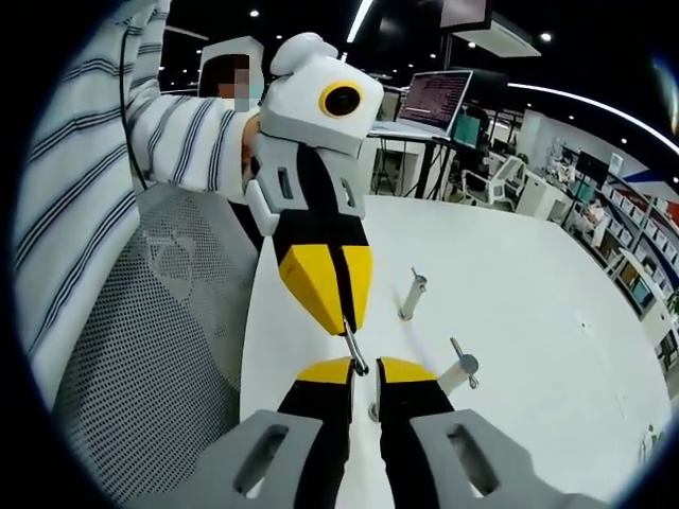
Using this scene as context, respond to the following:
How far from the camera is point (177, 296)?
6.37 inches

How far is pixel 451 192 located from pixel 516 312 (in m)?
2.062

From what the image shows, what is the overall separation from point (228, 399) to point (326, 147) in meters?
0.253

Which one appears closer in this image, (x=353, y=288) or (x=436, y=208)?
(x=353, y=288)

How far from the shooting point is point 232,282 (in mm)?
257

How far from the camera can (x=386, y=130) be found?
19.71 inches

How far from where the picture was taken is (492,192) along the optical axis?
69.36 inches

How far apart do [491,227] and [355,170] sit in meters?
0.513

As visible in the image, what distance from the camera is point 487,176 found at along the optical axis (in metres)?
1.761

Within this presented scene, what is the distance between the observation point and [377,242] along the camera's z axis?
0.385 m

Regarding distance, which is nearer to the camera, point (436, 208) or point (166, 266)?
point (166, 266)

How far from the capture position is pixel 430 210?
52.8 centimetres

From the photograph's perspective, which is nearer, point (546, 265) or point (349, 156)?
point (349, 156)

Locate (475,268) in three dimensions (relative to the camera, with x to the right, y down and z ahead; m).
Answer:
(0.217, 0.016, 0.360)

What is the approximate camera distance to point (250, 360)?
193mm

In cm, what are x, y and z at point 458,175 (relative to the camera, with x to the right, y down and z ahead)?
(103.1, -82.8, 193.6)

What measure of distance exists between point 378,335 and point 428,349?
5.9cm

